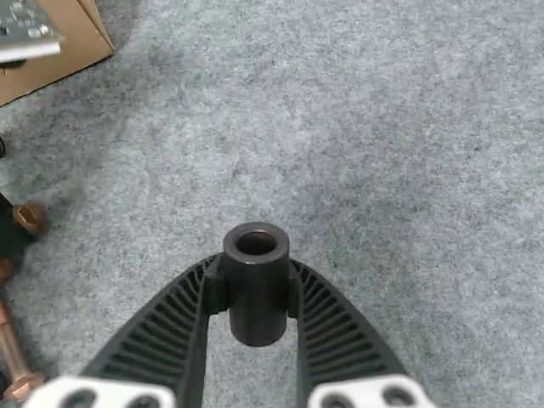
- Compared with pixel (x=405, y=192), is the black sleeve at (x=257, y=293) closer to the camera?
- Yes
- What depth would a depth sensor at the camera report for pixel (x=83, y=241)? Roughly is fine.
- ~0.23 meters
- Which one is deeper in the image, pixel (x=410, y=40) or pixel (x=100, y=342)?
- Pixel (x=410, y=40)
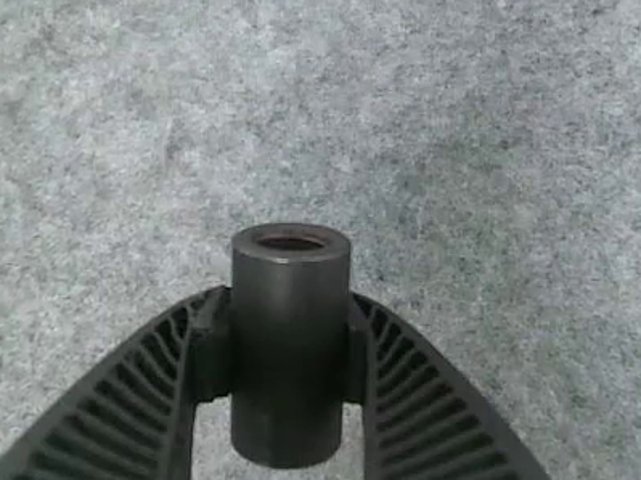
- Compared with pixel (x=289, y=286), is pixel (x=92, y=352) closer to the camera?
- No
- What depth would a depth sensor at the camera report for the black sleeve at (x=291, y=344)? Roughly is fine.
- ~0.12 meters
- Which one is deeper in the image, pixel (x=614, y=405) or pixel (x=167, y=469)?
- Pixel (x=614, y=405)
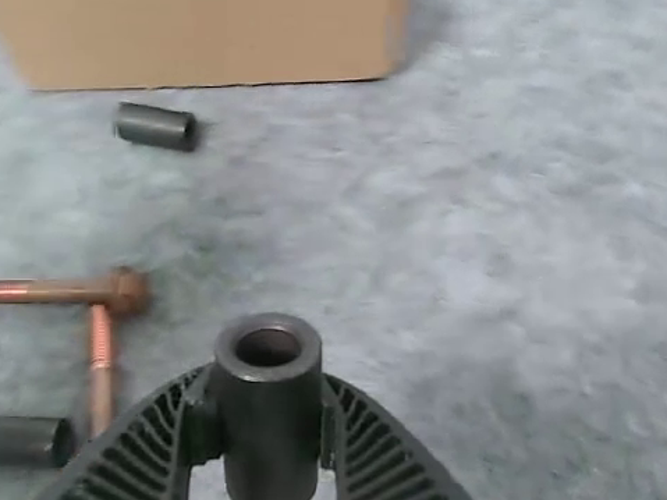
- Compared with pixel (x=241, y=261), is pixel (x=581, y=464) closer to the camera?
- Yes
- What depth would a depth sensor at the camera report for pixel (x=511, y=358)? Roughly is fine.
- ~0.24 meters
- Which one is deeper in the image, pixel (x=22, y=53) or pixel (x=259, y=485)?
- Pixel (x=22, y=53)
